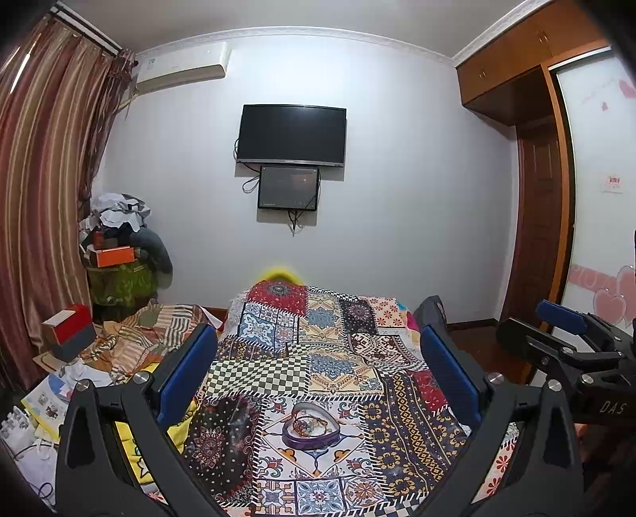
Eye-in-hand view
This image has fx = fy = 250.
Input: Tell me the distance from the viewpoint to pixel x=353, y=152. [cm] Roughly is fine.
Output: 161 cm
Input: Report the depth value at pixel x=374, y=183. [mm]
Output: 1664 mm
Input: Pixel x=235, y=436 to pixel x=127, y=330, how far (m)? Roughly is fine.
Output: 0.80 m
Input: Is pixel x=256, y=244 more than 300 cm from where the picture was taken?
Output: No
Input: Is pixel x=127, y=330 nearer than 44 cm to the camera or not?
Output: No
